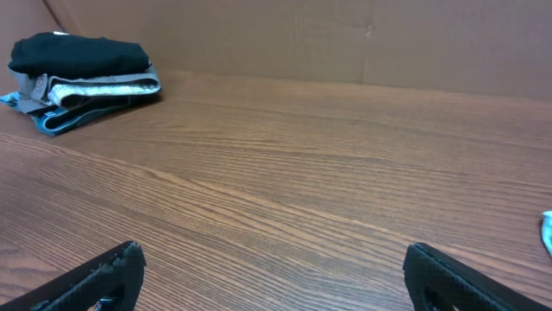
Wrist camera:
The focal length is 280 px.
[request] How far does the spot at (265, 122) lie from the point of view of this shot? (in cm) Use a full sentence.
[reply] Measured from the camera, the spot at (265, 122) is 49.9 cm away.
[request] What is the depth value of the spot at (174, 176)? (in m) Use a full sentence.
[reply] In camera coordinates, the spot at (174, 176) has a depth of 0.394 m.
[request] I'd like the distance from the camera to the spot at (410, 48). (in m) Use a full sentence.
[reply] The depth of the spot at (410, 48) is 0.522 m.
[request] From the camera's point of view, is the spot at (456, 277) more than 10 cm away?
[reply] No.
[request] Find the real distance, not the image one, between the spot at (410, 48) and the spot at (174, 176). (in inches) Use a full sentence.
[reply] The straight-line distance between the spot at (410, 48) and the spot at (174, 176) is 18.7 in.
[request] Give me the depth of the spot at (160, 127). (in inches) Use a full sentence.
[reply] The z-distance from the camera to the spot at (160, 127) is 20.4 in.
